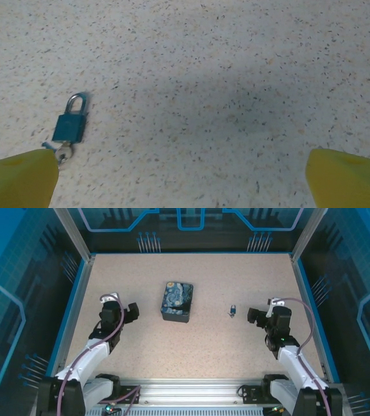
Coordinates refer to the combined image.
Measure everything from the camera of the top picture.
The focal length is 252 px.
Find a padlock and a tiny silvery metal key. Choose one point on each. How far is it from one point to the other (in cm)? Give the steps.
Padlock: pixel (70, 125), depth ≈ 22.3 cm
Tiny silvery metal key: pixel (61, 155), depth ≈ 21.8 cm
Gap across the image ≈ 2.5 cm
Depth gap = 22.3 - 21.8 = 0.5 cm
Straight-line distance = √(gap across the image² + depth gap²) = √(2.5² + 0.5²) = 2.5 cm
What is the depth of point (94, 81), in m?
0.255
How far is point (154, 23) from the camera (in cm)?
28.5
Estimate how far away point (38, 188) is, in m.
0.084
